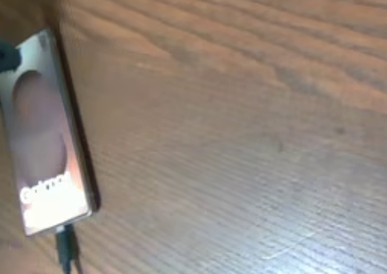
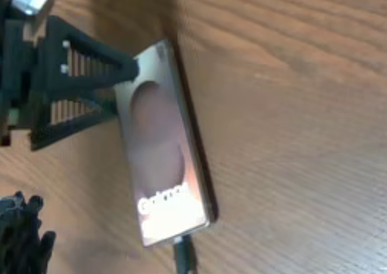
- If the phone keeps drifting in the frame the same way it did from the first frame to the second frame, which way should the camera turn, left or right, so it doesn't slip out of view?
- Right.
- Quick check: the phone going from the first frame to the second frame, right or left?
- Right.
